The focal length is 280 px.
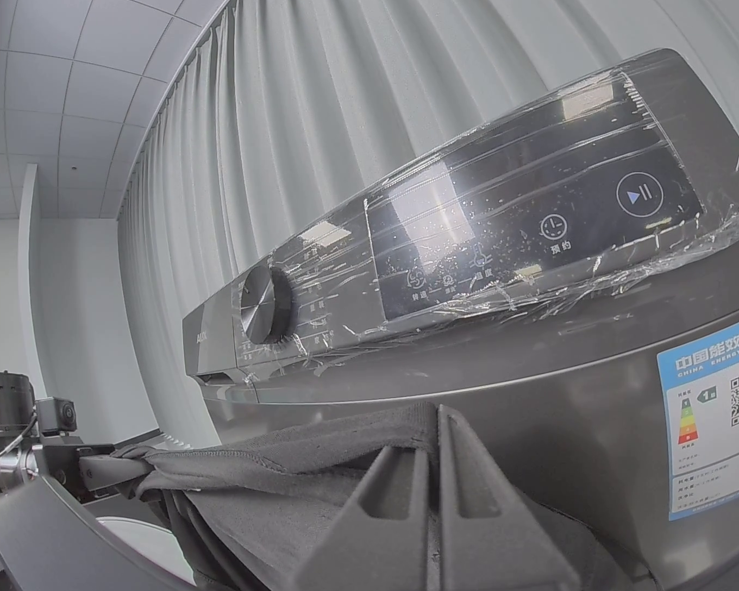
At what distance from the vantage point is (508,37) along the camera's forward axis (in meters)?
0.480

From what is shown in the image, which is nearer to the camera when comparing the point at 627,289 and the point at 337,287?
the point at 627,289

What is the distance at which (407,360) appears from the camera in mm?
155

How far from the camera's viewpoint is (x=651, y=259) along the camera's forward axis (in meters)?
0.071

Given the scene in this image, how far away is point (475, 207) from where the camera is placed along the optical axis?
11.9 centimetres

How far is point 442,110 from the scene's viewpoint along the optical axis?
617mm

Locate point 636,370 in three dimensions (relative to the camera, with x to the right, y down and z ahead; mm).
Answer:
(111, 37, 87)

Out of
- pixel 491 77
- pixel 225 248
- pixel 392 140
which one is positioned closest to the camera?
pixel 491 77

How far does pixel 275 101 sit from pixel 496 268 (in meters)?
1.245

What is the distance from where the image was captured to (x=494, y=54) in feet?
1.673

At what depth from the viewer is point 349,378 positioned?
0.611 feet

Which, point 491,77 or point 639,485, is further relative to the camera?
point 491,77

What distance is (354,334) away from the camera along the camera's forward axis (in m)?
0.168

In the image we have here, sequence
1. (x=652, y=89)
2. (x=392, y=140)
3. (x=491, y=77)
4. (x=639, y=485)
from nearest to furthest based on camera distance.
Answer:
(x=652, y=89), (x=639, y=485), (x=491, y=77), (x=392, y=140)

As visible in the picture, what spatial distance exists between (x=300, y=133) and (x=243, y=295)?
36.24 inches

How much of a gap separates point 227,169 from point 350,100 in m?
0.699

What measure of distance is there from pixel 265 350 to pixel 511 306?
19.7 centimetres

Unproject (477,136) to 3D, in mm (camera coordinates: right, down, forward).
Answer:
(51, -79, 119)

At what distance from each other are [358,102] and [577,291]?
882 millimetres

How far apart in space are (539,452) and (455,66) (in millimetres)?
850

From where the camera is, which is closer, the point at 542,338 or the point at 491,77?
the point at 542,338

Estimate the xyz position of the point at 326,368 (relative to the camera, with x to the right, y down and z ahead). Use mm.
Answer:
(-30, 51, 198)

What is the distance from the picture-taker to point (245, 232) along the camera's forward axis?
45.53 inches
